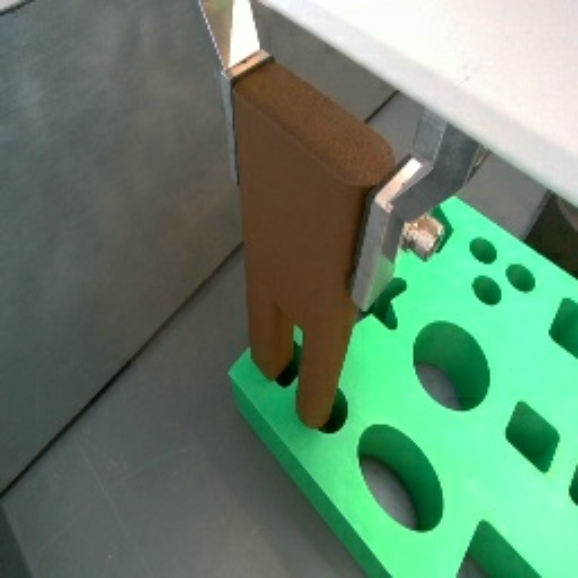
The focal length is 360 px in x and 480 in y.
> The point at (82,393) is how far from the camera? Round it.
0.28m
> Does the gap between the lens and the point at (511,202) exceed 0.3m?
yes
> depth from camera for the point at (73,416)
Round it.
0.28m
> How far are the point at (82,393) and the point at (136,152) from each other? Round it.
0.16m
